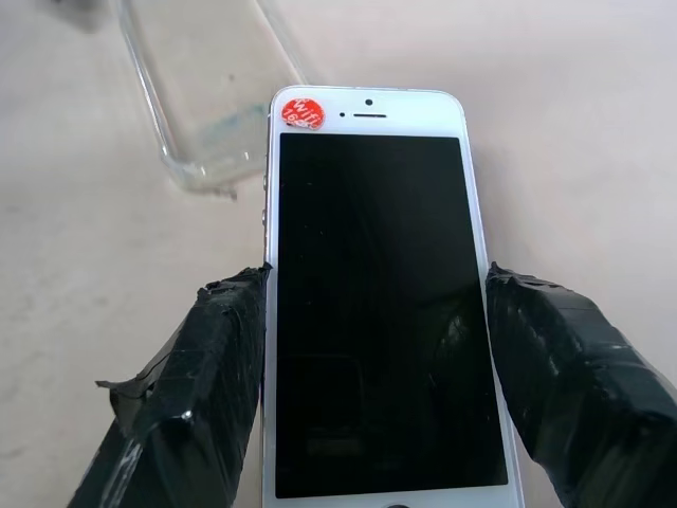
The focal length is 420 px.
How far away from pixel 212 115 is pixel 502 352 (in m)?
0.119

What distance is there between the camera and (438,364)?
9.5cm

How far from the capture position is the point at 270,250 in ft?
0.345

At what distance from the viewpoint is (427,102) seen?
0.127 m

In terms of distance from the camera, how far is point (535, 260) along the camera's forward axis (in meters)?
0.124

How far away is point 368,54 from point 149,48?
8.3cm

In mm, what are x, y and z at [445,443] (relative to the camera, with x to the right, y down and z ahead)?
(24, 41, 90)

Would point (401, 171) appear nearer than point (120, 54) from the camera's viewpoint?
Yes

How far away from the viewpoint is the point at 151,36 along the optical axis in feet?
0.523

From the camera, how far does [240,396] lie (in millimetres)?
73

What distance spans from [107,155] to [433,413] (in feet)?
0.415

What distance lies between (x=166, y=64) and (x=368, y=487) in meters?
0.154

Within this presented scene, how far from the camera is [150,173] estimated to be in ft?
0.439

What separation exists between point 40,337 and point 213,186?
6.4 cm

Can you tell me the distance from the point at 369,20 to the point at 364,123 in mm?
68

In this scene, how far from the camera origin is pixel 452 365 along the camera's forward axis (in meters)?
0.095

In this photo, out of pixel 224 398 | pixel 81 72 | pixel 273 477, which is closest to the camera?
pixel 224 398

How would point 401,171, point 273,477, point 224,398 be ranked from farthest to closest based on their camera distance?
1. point 401,171
2. point 273,477
3. point 224,398

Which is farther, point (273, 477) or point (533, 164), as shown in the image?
point (533, 164)

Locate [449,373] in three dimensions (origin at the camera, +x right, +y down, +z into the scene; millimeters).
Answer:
(26, 27, 95)

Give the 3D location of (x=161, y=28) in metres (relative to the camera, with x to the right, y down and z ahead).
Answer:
(-0.067, -0.088, 0.161)

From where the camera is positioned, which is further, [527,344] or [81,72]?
[81,72]

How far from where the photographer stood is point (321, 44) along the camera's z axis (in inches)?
6.28
